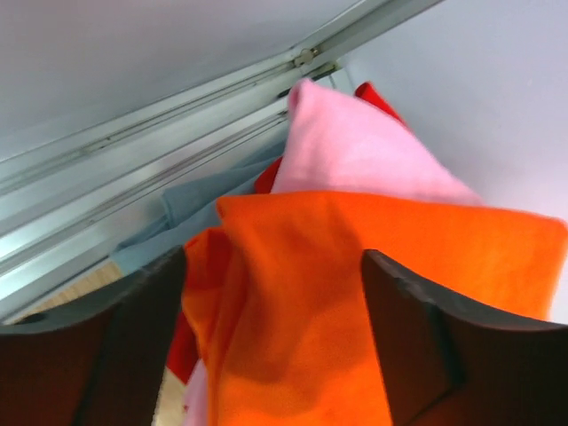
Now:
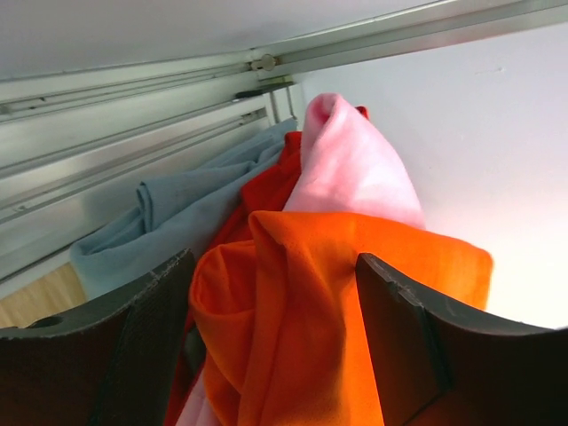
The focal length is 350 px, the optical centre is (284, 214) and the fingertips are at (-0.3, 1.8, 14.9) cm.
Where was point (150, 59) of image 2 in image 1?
[187, 86]
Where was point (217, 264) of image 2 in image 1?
[200, 247]
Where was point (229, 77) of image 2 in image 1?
[272, 80]
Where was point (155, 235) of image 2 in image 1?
[170, 232]
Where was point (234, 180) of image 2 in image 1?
[254, 176]
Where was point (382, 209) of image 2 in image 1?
[375, 182]
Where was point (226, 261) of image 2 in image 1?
[208, 244]
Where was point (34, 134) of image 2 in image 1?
[102, 165]
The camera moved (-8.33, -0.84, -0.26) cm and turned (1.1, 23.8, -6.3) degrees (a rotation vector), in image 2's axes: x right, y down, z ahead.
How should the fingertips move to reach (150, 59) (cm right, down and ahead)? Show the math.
Same point in image 1: (187, 86)
Lens distortion: small
Without the rotation = (187, 86) rotated by (-1.1, -23.8, 6.3) degrees = (20, 44)
Disparity in x = 20 - 150 = -130 px
Pixels from centre = 20 - 284 = -264 px
Depth = (focal length * move right - pixels from centre * move ahead) / disparity = (350 * (-8.33) - (-264) * (-0.26)) / (-130) = (-2915.5 - 68.64) / (-130) = -2984.14 / (-130) = 23.0 cm
Right of the camera = (x - centre x) * depth / focal length = (150 - 284) * 23.0 / 350 = -8.8 cm
Down from the camera = (y - centre y) * depth / focal length = (59 - 214) * 23.0 / 350 = -10.2 cm
From the fingertips = (right, down, depth) - fingertips = (-8.8, -10.2, 23.0) - (-0.3, 1.8, 14.9) = (-8.5, -12.0, 8.1) cm
Between the fingers? no
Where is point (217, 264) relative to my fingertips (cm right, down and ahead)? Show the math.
Same point in image 1: (200, 247)
Lens distortion: small
Without the rotation = (200, 247) rotated by (-1.1, -23.8, 6.3) degrees = (13, 241)
Disparity in x = 13 - 217 = -204 px
Pixels from centre = 13 - 284 = -271 px
Depth = (focal length * move right - pixels from centre * move ahead) / disparity = (350 * (-8.33) - (-271) * (-0.26)) / (-204) = (-2915.5 - 70.46) / (-204) = -2985.96 / (-204) = 14.6 cm
Right of the camera = (x - centre x) * depth / focal length = (217 - 284) * 14.6 / 350 = -2.8 cm
Down from the camera = (y - centre y) * depth / focal length = (264 - 214) * 14.6 / 350 = 2.1 cm
From the fingertips = (right, down, depth) - fingertips = (-2.8, 2.1, 14.6) - (-0.3, 1.8, 14.9) = (-2.5, 0.3, -0.3) cm
Between the fingers? maybe
